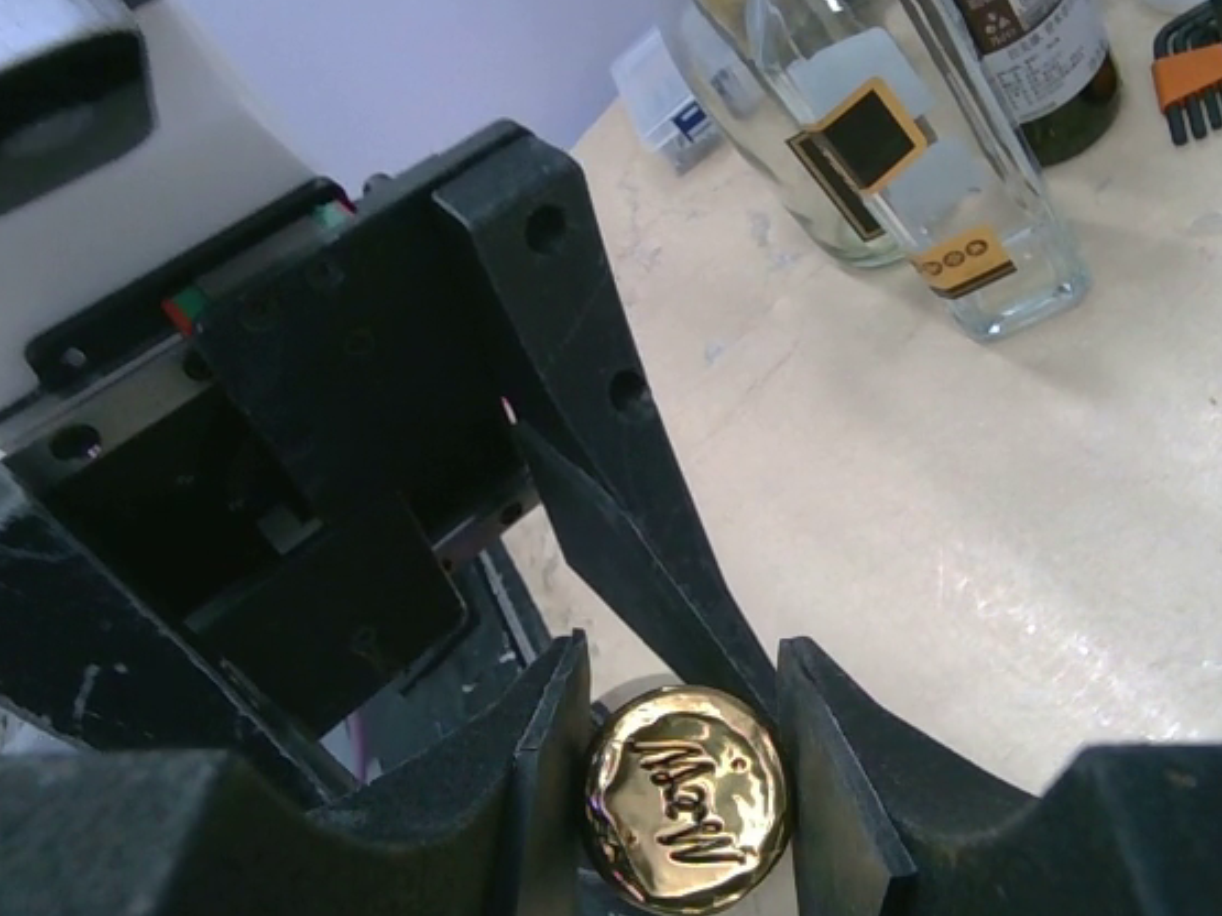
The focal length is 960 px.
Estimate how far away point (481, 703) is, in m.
0.547
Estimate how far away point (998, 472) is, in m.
0.423
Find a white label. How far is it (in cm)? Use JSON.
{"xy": [1044, 69], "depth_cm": 44.1}
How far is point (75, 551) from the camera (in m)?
0.119
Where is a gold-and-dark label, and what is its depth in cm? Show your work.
Position in the image: (967, 263)
Edges: (928, 281), (1002, 247)
Span in pixels = sqrt((1002 - 928)**2 + (281 - 247)**2) = 81 px
Physical span ~ 3.4 cm
Depth = focal length * physical span / span in pixels = 960 * 3.4 / 81 = 40.3 cm
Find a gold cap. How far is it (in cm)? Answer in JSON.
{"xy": [688, 784], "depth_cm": 12.1}
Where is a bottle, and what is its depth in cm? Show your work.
Position in the image: (857, 40)
Edges: (808, 134), (971, 51)
Span in pixels = sqrt((971 - 808)**2 + (134 - 51)**2) = 183 px
Physical span ~ 6.6 cm
Depth = focal length * physical span / span in pixels = 960 * 6.6 / 183 = 34.6 cm
